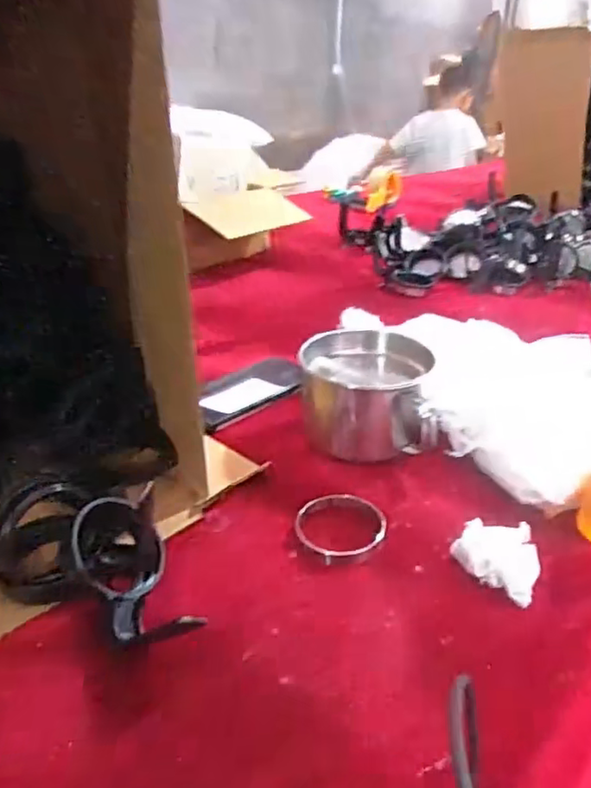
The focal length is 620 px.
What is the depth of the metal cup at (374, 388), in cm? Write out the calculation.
Edges: (298, 362), (435, 362)
Actual size ≈ 13.0 cm
Size in the image = 435 − 298 = 137 px
Depth = focal length × actual size / size in the image = 620 × 13.0 / 137 = 58.8 cm
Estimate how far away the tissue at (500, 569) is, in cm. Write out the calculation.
Edges: (450, 553), (538, 553)
Actual size ≈ 6.7 cm
Size in the image = 538 − 450 = 88 px
Depth = focal length × actual size / size in the image = 620 × 6.7 / 88 = 47.2 cm
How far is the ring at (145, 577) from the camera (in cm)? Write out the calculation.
Edges: (95, 497), (158, 641)
Actual size ≈ 10.5 cm
Size in the image = √((158 − 95)² + (641 − 497)²) = 157 px
Depth = focal length × actual size / size in the image = 620 × 10.5 / 157 = 41.5 cm
